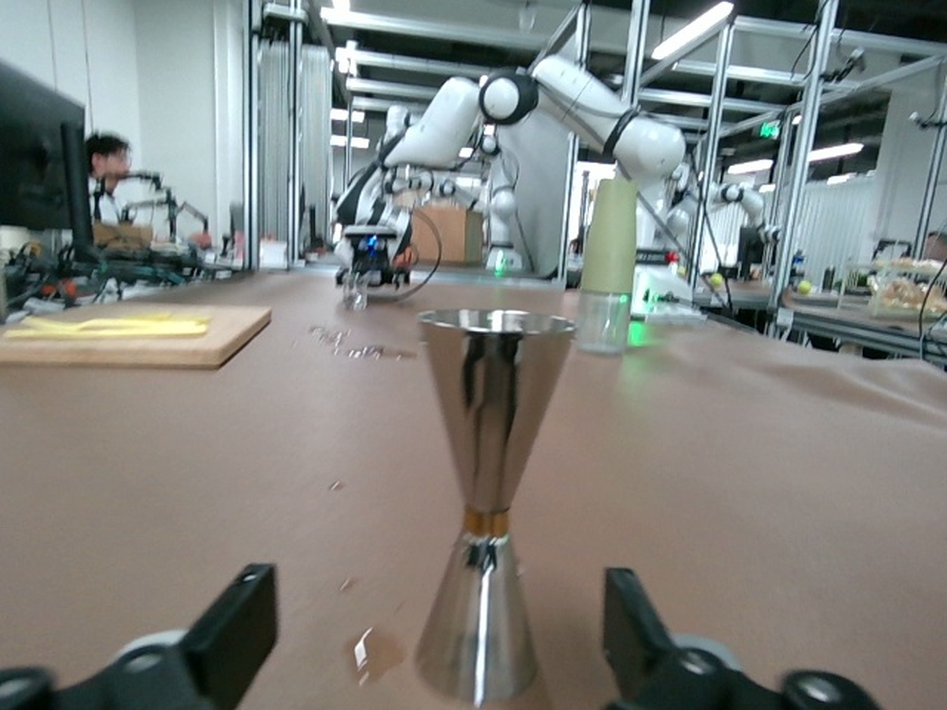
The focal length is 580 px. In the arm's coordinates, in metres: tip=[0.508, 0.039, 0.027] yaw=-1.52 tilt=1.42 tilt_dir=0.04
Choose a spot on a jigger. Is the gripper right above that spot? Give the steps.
Jigger: pixel (490, 488)
Where the gripper would land: (437, 701)
Error right in the picture ≈ 0.013 m
Error up in the picture ≈ 0.015 m
Picture right, in the arm's axes = (cos(yaw), sin(yaw)) = (cos(-1.52), sin(-1.52)) = (0.051, -0.999)
Picture up, in the arm's axes = (-sin(yaw), cos(yaw)) = (0.999, 0.051)
Move = error right × picture right + error up × picture up = 0.013 × (0.051, -0.999) + 0.015 × (0.999, 0.051) = (0.016, -0.012) m
New position = tip + move = (0.508, 0.039) + (0.016, -0.012) = (0.524, 0.027) m
Distance to move = √(0.016² + (-0.012)²) = 0.02000 m
Lined up (within 0.02 m)? 0.02000 ≥ 0.02, so no
